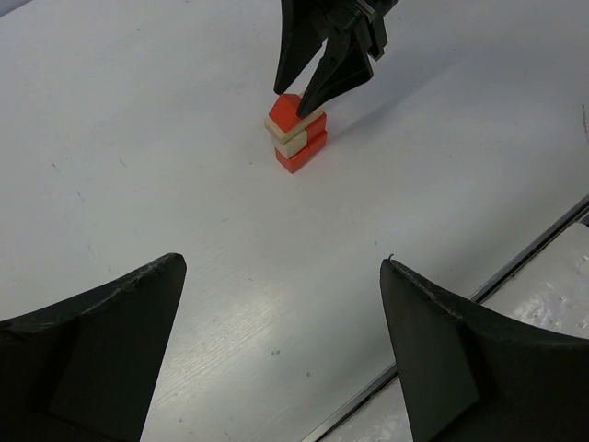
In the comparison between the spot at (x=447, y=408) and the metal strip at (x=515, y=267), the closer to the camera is the spot at (x=447, y=408).
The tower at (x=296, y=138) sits 15 inches from the camera.
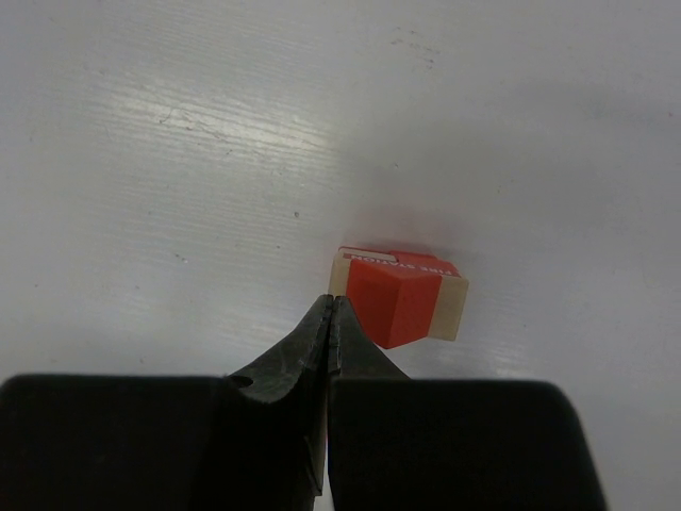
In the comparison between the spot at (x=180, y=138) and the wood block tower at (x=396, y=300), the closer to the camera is the wood block tower at (x=396, y=300).
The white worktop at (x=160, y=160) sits 10 inches from the camera.
